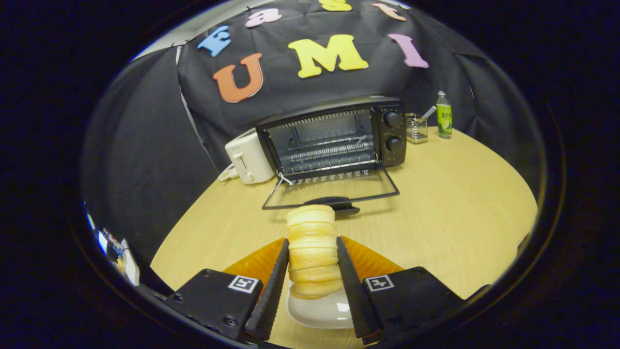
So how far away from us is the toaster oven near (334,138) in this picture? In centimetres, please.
50.6 cm
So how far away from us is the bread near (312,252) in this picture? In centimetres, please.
11.7 cm
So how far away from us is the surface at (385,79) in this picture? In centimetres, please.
54.1 cm
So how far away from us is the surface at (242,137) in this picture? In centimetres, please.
42.7 cm
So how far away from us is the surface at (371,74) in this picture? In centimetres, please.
54.2 cm
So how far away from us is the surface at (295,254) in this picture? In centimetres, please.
11.9 cm
